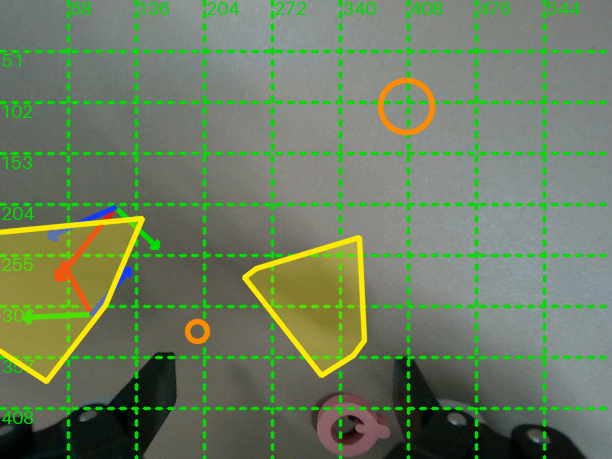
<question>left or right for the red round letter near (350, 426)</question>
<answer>Right</answer>
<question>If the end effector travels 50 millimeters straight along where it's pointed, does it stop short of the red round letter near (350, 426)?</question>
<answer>No</answer>
